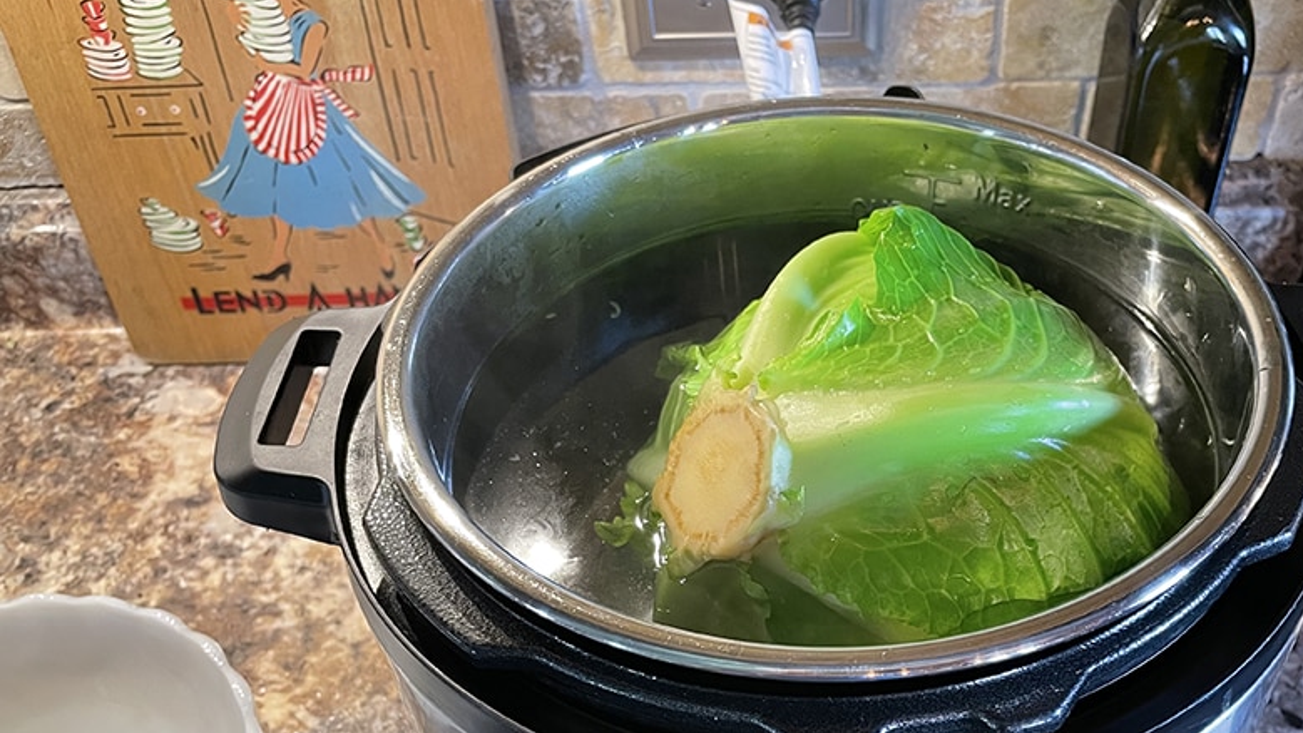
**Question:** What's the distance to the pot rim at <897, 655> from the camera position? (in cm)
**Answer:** Maybe 40.3 cm.

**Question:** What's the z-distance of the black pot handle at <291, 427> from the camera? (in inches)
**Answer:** The depth is 20.2 in.

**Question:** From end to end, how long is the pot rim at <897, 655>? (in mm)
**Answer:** Roughly 215 mm.

